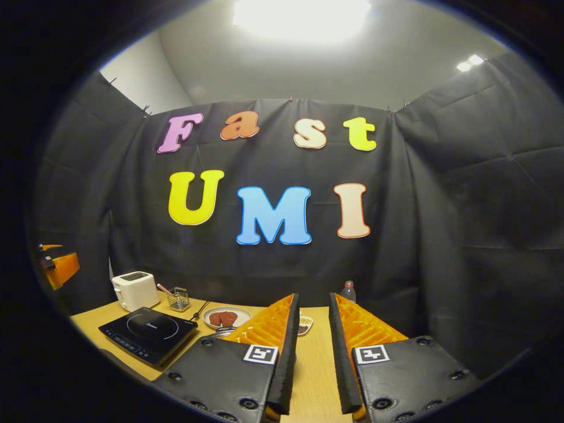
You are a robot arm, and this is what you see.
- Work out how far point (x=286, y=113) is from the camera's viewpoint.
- Roughly 1107 millimetres from the viewpoint.
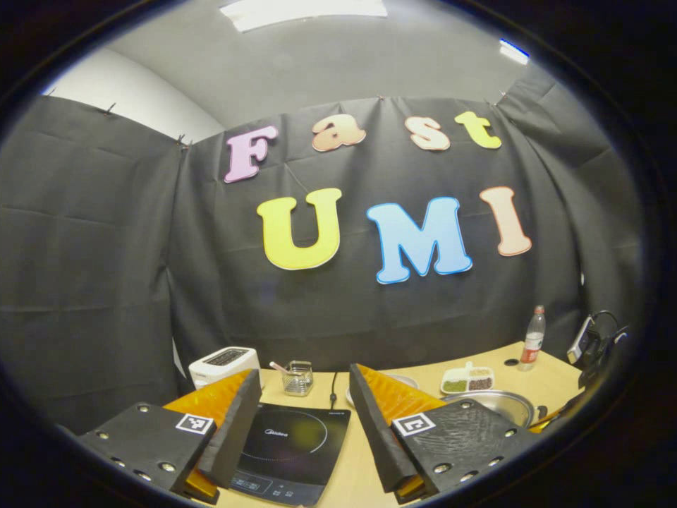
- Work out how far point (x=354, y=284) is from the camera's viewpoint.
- Roughly 807 millimetres from the viewpoint.
